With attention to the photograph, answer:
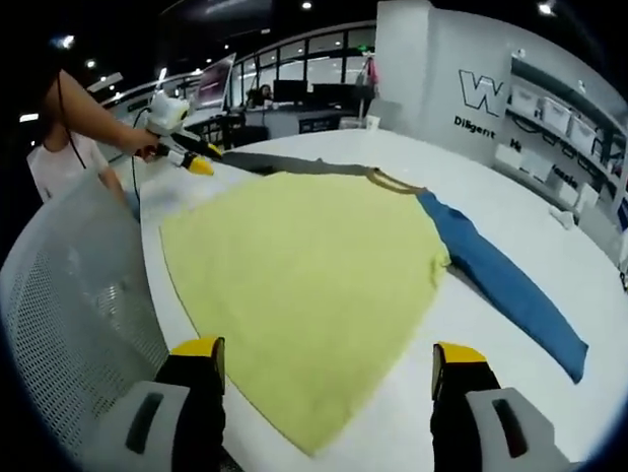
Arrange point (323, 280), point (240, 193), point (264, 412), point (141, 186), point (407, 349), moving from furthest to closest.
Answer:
1. point (141, 186)
2. point (240, 193)
3. point (323, 280)
4. point (407, 349)
5. point (264, 412)

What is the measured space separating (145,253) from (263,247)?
0.189 meters

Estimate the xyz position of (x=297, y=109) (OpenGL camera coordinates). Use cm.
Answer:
(-20.7, 152.8, -226.1)

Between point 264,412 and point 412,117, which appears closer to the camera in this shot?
point 264,412

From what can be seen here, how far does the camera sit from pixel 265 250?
251 millimetres

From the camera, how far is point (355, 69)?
2.823 meters

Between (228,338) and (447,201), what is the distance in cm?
44.4

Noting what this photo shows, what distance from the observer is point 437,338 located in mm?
156

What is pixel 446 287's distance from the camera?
203 mm

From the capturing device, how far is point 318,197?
0.359 metres

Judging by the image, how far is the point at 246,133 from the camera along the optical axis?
8.356 feet

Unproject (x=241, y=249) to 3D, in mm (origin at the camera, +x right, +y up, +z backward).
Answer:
(-88, -16, -252)

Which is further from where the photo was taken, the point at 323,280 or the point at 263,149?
the point at 263,149

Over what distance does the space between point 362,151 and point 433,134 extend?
2.246m

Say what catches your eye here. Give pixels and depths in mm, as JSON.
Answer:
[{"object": "olive collar", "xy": [391, 181], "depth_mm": 424}]

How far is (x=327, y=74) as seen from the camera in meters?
3.241

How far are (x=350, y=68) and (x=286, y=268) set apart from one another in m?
4.023

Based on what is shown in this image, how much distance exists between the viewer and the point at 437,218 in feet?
1.011
